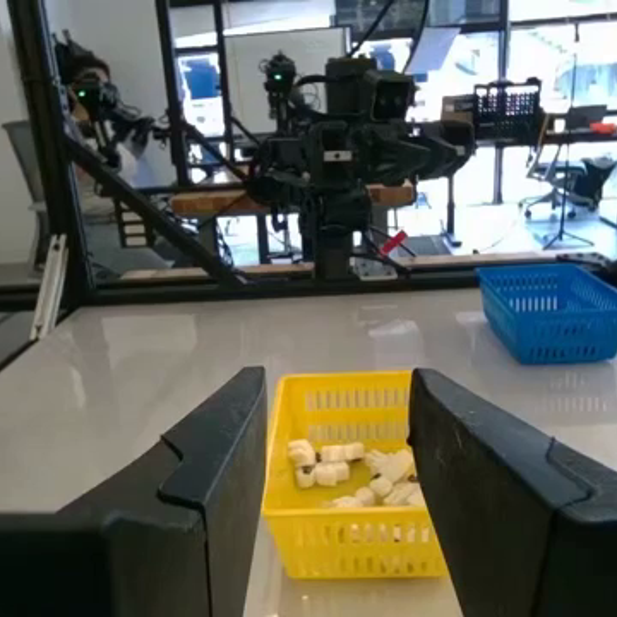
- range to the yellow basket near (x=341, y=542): 300 mm
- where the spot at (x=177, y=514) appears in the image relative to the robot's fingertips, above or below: below
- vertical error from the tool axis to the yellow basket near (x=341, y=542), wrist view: 168 mm down
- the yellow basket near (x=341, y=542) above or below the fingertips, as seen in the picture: below
